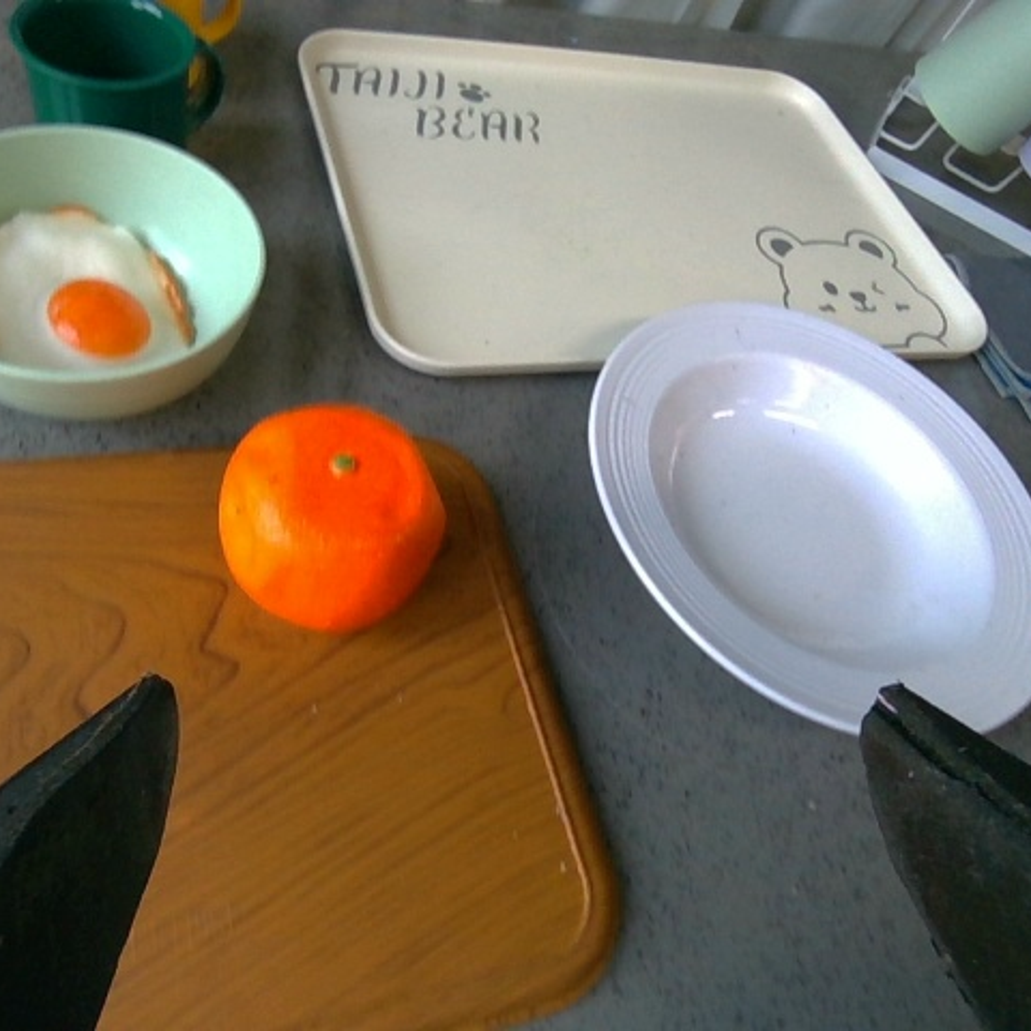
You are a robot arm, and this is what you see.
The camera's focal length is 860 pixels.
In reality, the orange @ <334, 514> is 70 mm wide.
